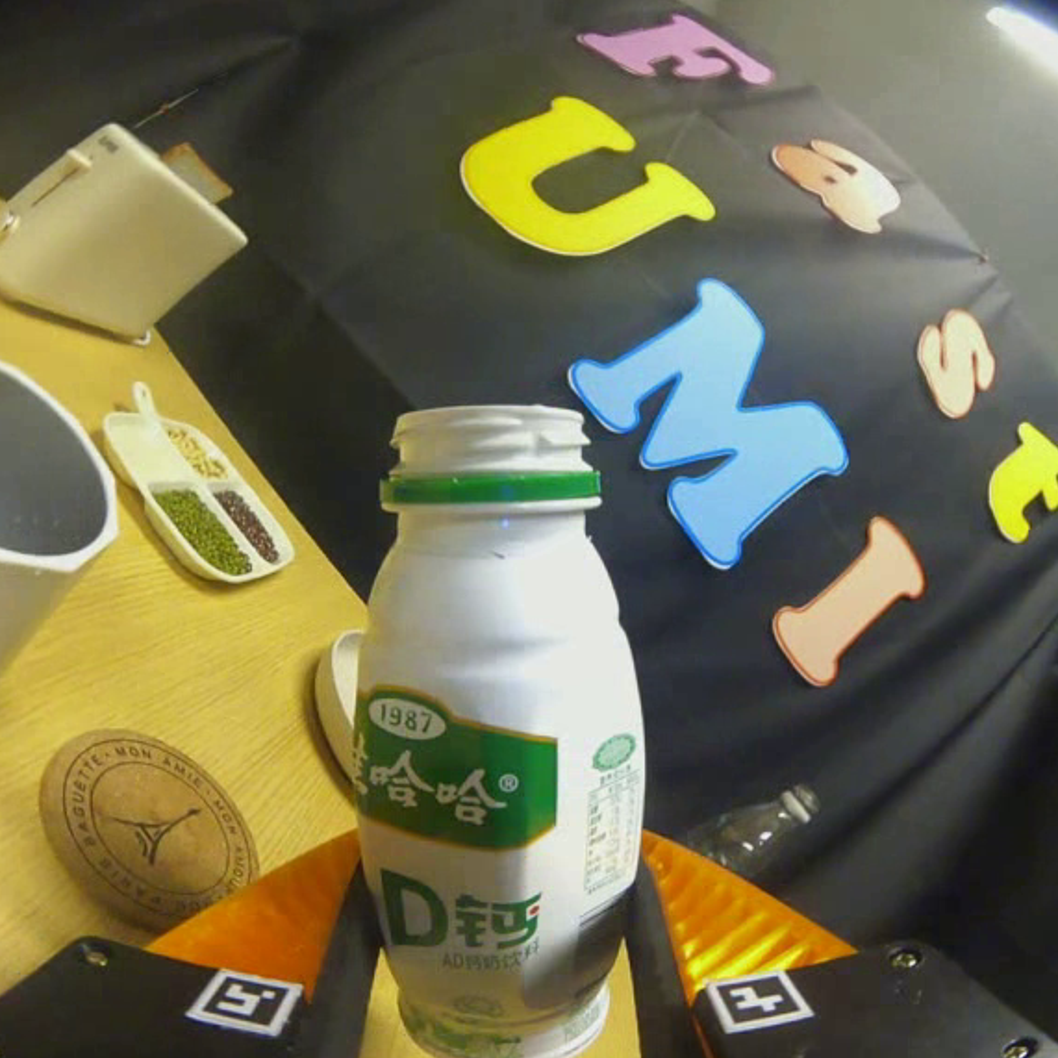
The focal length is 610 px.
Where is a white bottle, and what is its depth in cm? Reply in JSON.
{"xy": [495, 723], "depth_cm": 9.1}
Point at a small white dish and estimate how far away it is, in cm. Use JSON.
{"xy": [199, 501], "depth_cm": 39.5}
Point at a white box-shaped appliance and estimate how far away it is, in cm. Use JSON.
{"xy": [108, 232], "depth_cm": 30.3}
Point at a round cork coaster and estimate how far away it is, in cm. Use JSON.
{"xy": [149, 831], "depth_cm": 17.6}
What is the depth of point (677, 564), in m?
0.825
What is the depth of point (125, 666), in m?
0.233
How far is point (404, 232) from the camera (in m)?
0.717
